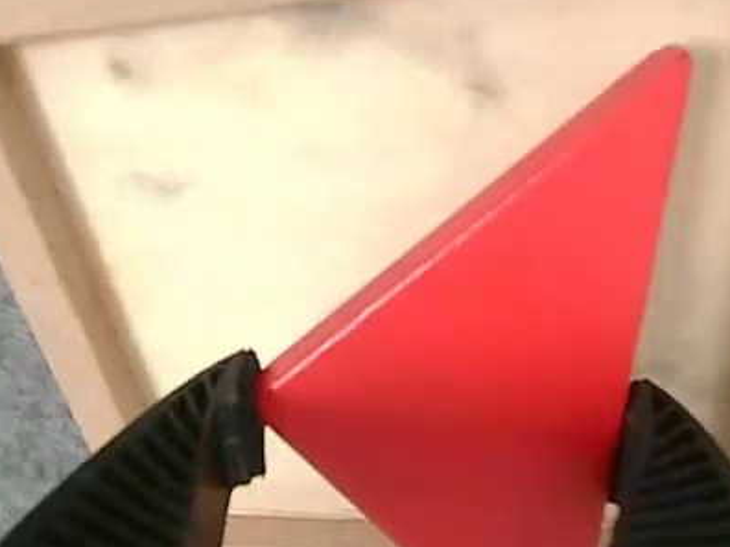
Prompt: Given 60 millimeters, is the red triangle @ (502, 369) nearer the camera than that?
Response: no

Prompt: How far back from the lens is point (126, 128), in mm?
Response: 125 millimeters

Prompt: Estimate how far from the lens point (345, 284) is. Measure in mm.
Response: 136 millimeters

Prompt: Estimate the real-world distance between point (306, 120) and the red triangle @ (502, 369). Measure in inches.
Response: 1.8 inches

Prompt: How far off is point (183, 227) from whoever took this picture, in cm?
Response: 13.4 centimeters

